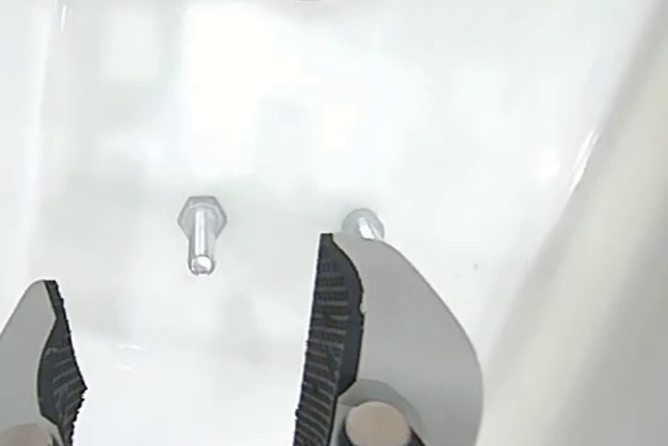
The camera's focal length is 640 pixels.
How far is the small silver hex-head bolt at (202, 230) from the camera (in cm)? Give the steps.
Physical size ≈ 2.5 cm
Opposite edges: (202, 195), (202, 275)
Size in pixels = 275 - 195 = 80 px
Depth = focal length * physical size / size in pixels = 640 * 2.5 / 80 = 20.0 cm
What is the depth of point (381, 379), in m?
0.10
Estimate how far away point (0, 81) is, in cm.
18.6
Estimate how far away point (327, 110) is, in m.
0.19
